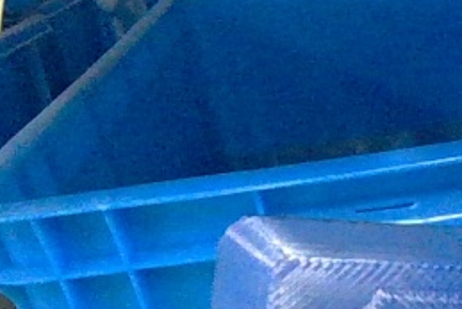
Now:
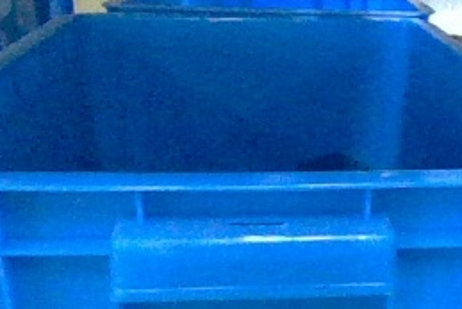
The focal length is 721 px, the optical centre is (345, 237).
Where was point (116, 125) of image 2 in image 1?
[233, 100]
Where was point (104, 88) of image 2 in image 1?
[216, 64]
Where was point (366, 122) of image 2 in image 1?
out of view
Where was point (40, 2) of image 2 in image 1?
out of view
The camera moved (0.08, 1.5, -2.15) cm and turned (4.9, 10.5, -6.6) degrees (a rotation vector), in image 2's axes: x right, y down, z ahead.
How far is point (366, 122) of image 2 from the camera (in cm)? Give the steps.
Match in image 1: out of view, so can't triangulate
Estimated depth ≈ 69.2 cm
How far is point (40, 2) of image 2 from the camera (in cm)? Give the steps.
Match in image 1: out of view, so can't triangulate
Estimated depth ≈ 90.6 cm
